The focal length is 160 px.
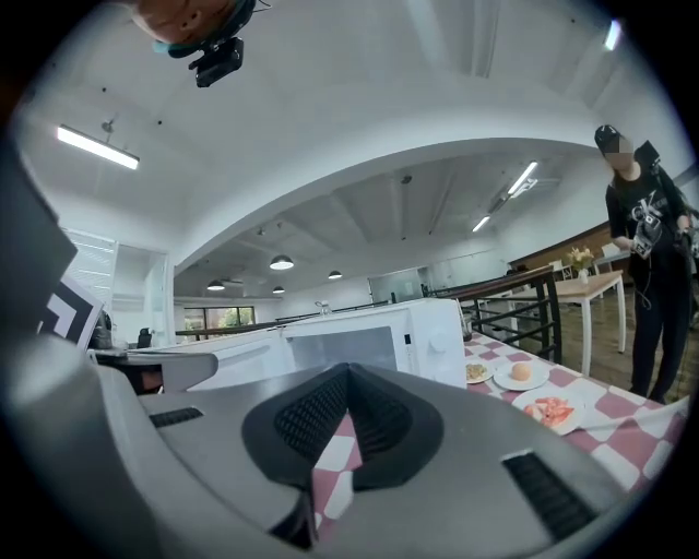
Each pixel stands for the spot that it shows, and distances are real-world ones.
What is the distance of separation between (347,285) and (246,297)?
3056 mm

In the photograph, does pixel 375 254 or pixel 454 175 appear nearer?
pixel 454 175

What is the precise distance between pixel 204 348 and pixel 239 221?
1853 millimetres

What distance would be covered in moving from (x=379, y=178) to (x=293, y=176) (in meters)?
1.58

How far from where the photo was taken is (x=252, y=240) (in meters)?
3.34

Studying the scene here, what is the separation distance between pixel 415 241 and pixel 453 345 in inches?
161.38

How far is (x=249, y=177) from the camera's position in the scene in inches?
61.44

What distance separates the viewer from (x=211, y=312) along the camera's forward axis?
14.462ft

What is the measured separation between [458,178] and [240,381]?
364.3 centimetres

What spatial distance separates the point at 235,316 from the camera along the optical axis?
440.7cm

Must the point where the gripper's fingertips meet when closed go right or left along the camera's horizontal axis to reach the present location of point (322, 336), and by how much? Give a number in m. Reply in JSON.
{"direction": "left", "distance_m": 0.105}

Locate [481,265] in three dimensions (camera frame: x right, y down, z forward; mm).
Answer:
(3205, -308, 3480)

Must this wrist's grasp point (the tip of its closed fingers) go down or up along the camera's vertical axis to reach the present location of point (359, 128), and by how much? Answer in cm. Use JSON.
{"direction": "up", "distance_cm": 142.2}

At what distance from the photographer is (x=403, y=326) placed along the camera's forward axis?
1.110 feet

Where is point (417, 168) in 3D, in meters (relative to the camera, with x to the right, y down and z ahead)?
(1.051, -1.738, 2.242)

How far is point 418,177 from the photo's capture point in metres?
2.42

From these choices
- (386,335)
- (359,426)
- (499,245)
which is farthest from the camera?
(499,245)

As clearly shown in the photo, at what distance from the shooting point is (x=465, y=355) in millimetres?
527

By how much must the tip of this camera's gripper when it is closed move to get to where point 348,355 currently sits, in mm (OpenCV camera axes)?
(-2, 248, 505)

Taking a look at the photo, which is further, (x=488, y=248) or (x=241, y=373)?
(x=488, y=248)

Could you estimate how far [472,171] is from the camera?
2240 mm

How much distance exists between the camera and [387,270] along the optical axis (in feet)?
13.31

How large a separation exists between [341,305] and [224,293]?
3.65 m

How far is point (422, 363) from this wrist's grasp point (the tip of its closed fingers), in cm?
25.9

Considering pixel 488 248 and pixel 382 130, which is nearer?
pixel 382 130

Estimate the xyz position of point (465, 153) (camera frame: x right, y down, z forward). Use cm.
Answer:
(100.6, -110.0, 107.5)

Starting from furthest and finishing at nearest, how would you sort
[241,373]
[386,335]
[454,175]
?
[454,175] → [386,335] → [241,373]
